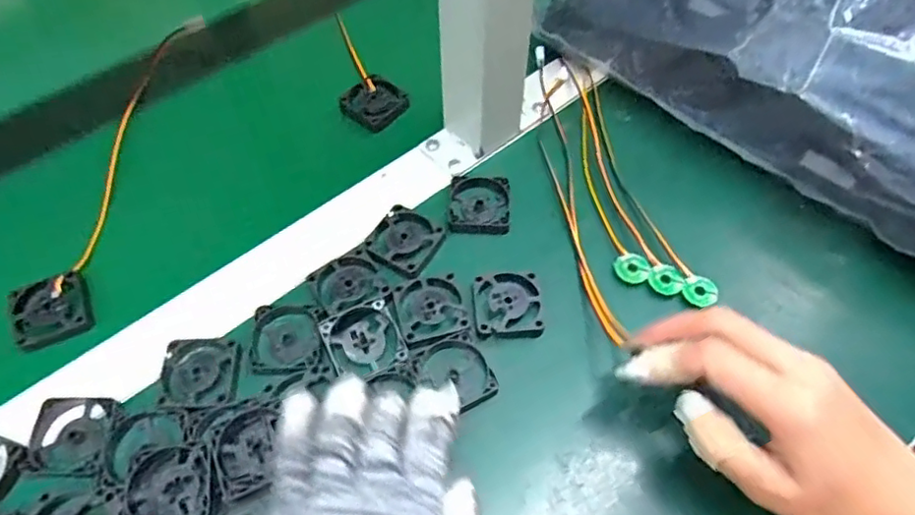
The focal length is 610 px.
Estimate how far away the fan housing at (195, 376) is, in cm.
33.7
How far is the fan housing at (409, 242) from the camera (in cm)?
38.4
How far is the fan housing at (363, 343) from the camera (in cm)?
34.7
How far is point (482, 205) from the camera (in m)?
0.397
